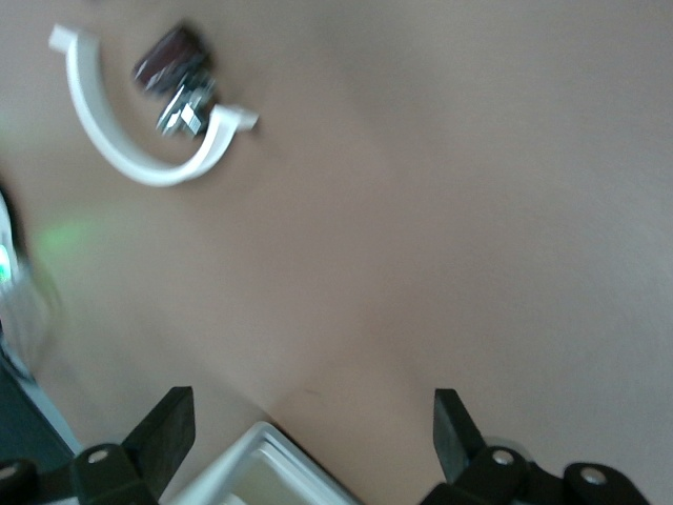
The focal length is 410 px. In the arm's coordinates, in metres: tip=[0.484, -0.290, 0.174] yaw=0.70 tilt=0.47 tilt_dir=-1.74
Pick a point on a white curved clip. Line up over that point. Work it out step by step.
White curved clip: at (76, 44)
Spot straight below the gripper: (409, 254)
Offset right in the image ≈ -0.288 m
Offset up in the image ≈ 0.161 m
Image right, in the arm's axes = (cos(yaw), sin(yaw)) = (cos(0.70), sin(0.70)) = (0.765, 0.644)
Image up, in the arm's axes = (-sin(yaw), cos(yaw)) = (-0.644, 0.765)
Move = offset right × image right + offset up × image up = -0.288 × (0.765, 0.644) + 0.161 × (-0.644, 0.765) = (-0.324, -0.062) m
New position = tip + move = (0.484, -0.290) + (-0.324, -0.062) = (0.160, -0.352) m
Distance to move = √((-0.324)² + (-0.062)²) = 0.330 m
Already lined up (within 0.02 m)? 0.330 ≥ 0.02, so no
